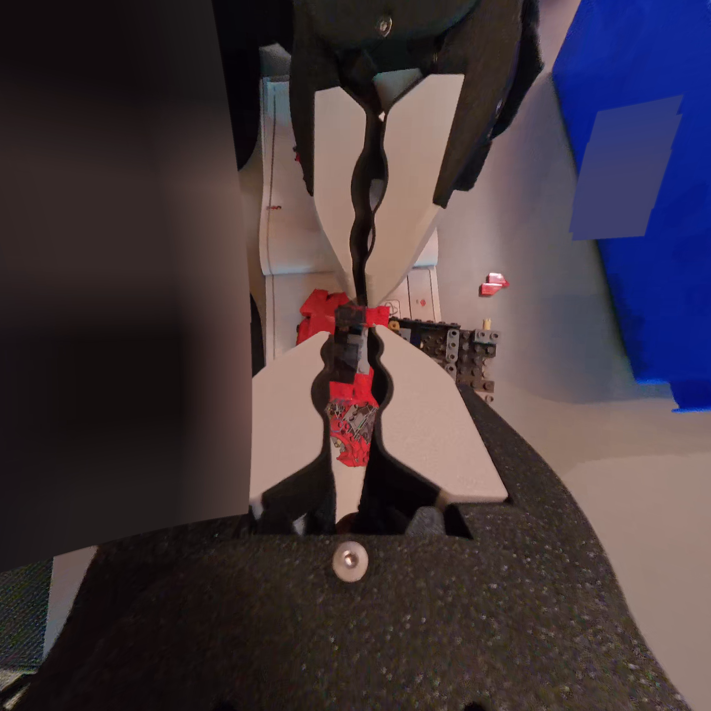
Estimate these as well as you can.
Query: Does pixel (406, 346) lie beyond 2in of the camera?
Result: Yep
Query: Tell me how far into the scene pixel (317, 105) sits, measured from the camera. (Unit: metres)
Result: Approximately 0.129m
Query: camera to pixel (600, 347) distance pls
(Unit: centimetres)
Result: Approximately 20.5cm
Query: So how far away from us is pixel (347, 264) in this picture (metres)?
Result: Approximately 0.144m
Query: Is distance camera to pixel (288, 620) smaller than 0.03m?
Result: Nope
